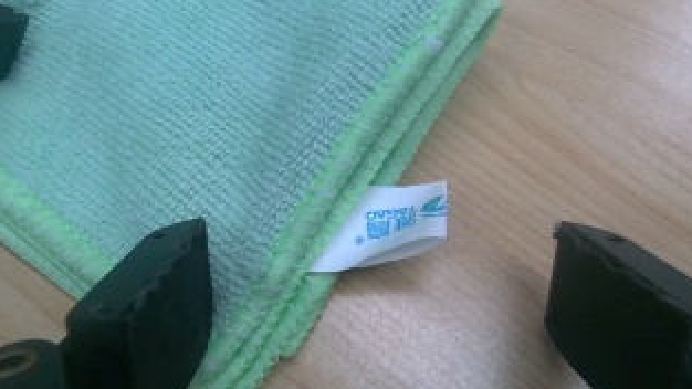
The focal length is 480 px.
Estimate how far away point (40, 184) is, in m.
0.107
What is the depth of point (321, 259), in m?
0.101
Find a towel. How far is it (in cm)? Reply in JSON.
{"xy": [224, 89], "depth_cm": 10.0}
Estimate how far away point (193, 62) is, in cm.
10.3
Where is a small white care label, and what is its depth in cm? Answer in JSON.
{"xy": [394, 228], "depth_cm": 9.9}
